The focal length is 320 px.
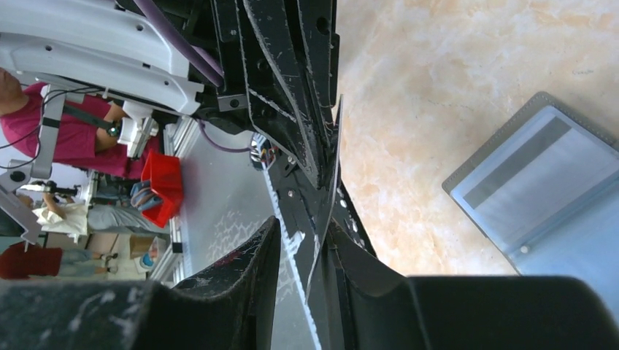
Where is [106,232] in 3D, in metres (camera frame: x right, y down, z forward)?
(-1.660, 0.451, 2.561)

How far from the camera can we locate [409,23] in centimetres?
34.8

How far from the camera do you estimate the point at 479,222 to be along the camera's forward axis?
0.813 ft

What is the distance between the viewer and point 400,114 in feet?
1.11

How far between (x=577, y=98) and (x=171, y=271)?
33.59 inches

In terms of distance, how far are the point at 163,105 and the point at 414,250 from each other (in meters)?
0.34

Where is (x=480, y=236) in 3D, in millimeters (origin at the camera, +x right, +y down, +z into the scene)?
(141, 49, 258)

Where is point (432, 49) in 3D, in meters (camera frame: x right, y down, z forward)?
(0.125, -0.131, 0.320)

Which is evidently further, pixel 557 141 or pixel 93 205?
pixel 93 205

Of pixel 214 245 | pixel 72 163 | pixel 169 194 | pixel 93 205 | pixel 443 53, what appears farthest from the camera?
pixel 93 205

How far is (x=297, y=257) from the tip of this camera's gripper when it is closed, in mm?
291

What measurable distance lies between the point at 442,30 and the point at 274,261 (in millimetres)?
302

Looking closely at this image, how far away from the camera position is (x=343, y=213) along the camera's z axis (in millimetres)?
381

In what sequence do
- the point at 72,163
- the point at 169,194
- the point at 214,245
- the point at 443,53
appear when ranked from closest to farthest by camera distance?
the point at 443,53, the point at 214,245, the point at 169,194, the point at 72,163

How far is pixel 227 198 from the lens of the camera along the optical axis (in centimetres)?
62.6

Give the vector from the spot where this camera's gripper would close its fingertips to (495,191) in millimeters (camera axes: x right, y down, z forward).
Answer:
(146, -10, 91)

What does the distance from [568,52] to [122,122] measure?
141.9 centimetres

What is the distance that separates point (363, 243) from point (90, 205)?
2826 millimetres

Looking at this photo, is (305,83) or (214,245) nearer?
(305,83)

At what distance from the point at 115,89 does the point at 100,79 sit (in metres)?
0.02

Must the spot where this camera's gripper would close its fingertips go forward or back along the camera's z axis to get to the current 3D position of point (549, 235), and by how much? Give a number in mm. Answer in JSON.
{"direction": "forward", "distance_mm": 66}

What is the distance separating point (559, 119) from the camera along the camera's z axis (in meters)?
0.21

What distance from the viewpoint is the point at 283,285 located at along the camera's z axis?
44.4 cm

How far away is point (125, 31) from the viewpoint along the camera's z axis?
28.4 centimetres

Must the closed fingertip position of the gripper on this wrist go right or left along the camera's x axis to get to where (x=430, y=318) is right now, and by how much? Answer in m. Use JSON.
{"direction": "right", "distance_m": 0.017}

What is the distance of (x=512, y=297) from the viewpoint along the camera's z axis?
33mm

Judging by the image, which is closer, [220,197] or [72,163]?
[220,197]
